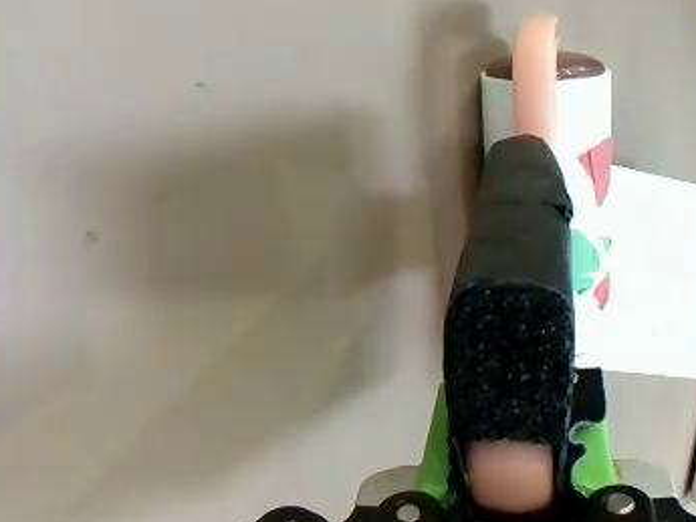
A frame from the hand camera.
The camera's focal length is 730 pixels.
<question>Can you estimate how far the surface at column 358, row 458 is from the surface at column 382, row 134?
(A) 0.10 meters
(B) 0.06 meters</question>
<answer>A</answer>
<question>Work out how far the surface at column 79, row 285 is from the camera's viewpoint.
(A) 0.27 meters
(B) 0.14 meters
(C) 1.00 meters
(D) 0.52 meters</question>
<answer>B</answer>
<question>Does the camera see the surface at column 446, row 190 from a shorter distance than the surface at column 382, row 134?
(A) No
(B) Yes</question>
<answer>A</answer>
<question>Work out whether the surface at column 358, row 458 or the surface at column 692, row 307 is the more distant one.
(A) the surface at column 692, row 307
(B) the surface at column 358, row 458</question>
<answer>A</answer>
<question>Determine whether the surface at column 25, row 164 is positioned farther from the camera than the surface at column 493, row 77.
(A) Yes
(B) No</question>
<answer>B</answer>
<question>Tell me how far it is between the surface at column 25, row 164 and the surface at column 493, row 77.
(A) 0.08 meters
(B) 0.17 meters</question>
<answer>B</answer>
